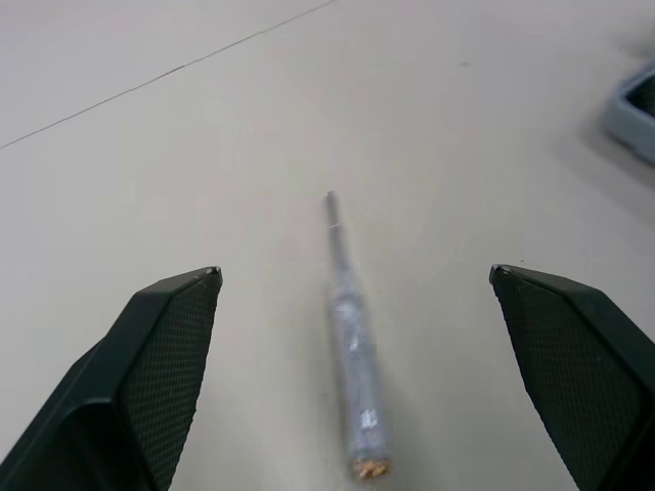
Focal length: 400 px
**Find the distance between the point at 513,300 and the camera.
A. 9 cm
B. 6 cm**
A

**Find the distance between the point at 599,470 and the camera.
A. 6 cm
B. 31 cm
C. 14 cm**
A

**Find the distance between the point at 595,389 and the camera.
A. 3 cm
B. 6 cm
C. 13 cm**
B

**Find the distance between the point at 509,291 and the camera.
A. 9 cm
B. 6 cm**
A

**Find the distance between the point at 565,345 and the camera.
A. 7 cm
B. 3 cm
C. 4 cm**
A

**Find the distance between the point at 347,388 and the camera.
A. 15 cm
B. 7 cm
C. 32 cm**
A

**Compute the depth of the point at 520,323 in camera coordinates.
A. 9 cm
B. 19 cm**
A

